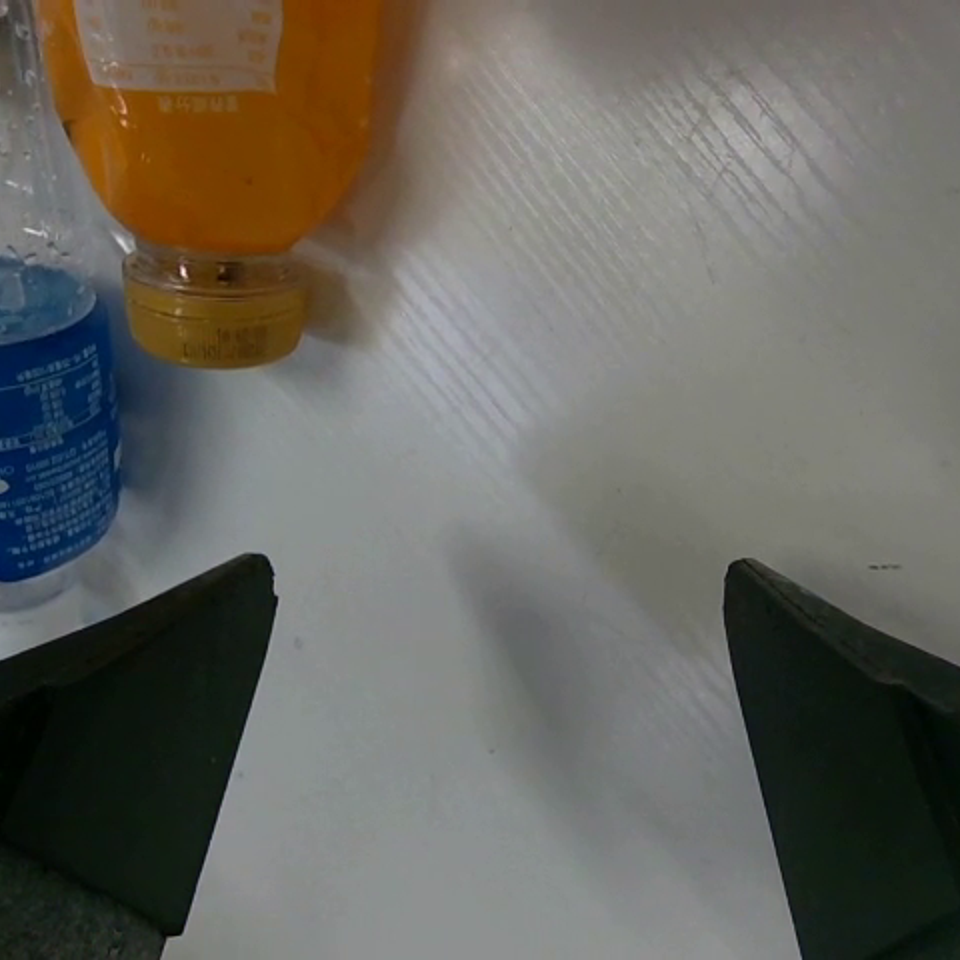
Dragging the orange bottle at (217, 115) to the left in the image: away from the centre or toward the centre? away from the centre
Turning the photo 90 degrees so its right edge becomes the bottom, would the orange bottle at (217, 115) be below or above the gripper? above
